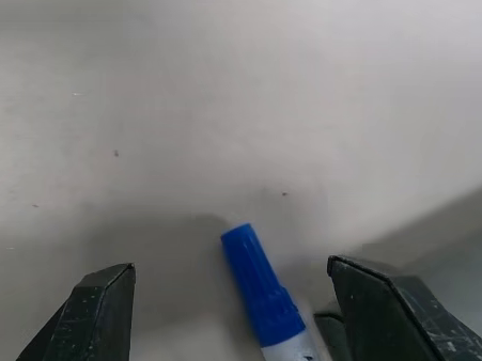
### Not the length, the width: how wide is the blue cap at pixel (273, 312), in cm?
1.0 cm

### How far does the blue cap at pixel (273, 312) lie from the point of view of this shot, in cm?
10.9 cm

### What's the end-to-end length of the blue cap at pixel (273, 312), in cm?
3.2 cm

